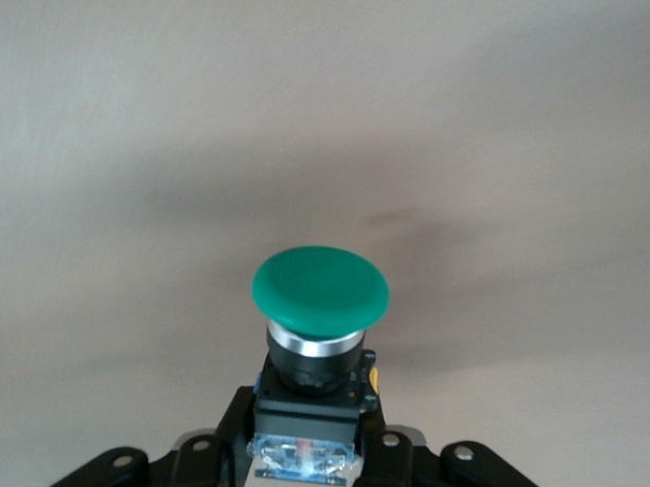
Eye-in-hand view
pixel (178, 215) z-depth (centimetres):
17.2
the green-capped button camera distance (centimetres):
12.2
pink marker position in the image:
No pink marker in view.
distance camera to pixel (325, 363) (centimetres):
12.0
